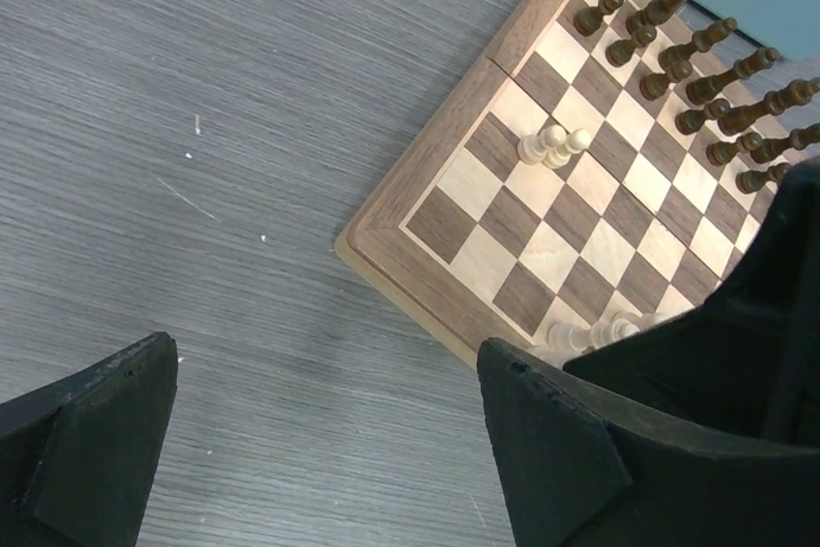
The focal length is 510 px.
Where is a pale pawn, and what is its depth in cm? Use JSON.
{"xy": [539, 142], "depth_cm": 27.9}
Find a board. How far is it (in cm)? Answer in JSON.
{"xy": [510, 248], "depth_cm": 27.9}
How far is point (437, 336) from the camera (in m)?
0.280
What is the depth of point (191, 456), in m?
0.238
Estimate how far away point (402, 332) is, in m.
0.280
